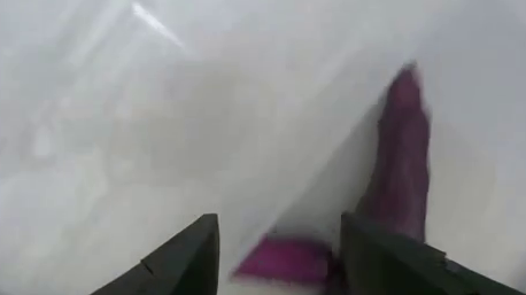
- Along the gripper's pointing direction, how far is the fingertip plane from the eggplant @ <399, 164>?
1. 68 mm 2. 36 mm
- 1
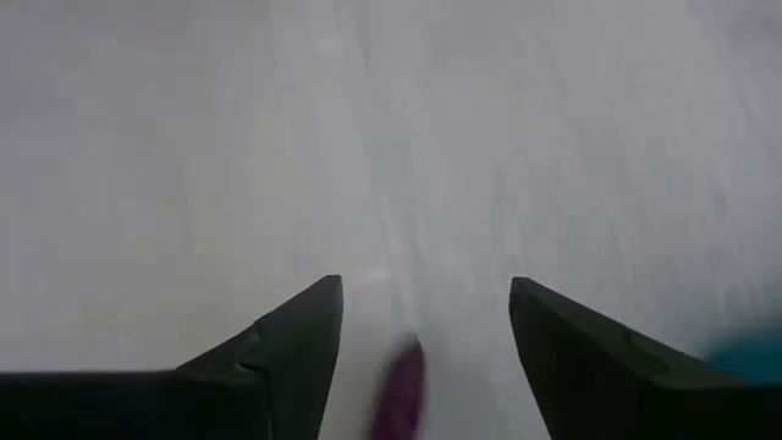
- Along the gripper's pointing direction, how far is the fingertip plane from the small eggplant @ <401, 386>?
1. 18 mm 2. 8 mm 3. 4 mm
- 1
